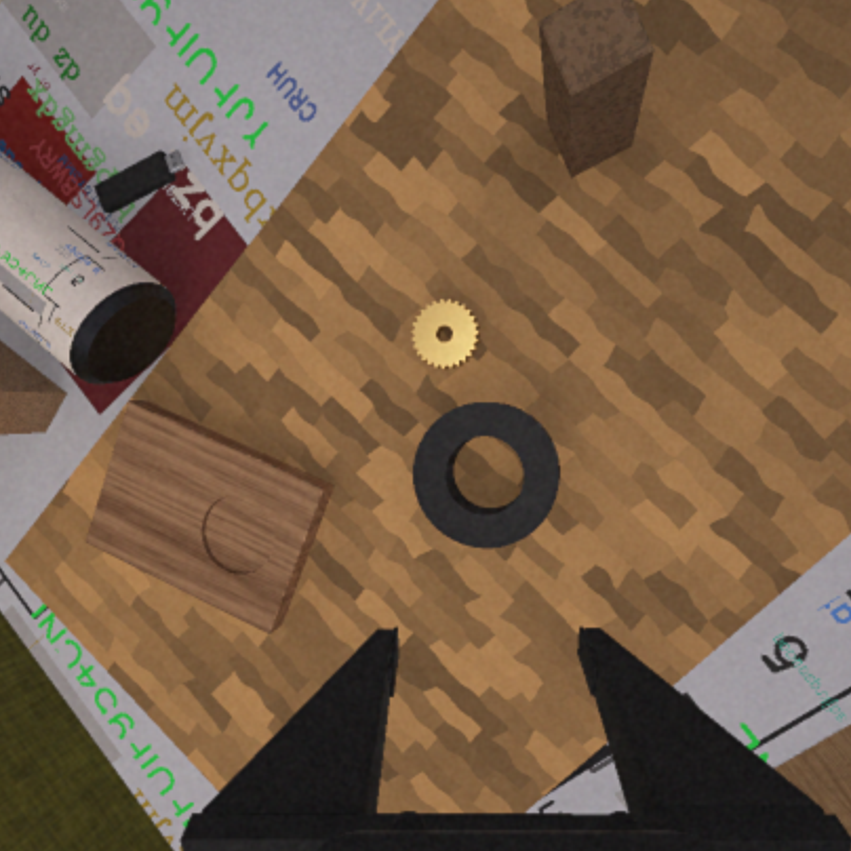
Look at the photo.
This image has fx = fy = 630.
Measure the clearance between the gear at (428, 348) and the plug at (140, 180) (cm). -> 13.0
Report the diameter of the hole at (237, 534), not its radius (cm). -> 3.7
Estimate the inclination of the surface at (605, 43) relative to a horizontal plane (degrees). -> 0
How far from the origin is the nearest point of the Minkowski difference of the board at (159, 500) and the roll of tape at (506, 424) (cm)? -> 4.2
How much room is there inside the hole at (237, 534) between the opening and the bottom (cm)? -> 0.3
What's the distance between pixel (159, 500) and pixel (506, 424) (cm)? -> 16.6
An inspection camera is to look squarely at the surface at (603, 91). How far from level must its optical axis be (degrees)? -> 1
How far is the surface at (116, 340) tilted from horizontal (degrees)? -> 90
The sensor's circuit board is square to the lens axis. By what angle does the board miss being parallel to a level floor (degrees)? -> 13
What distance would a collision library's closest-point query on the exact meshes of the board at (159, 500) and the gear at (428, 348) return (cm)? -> 7.0
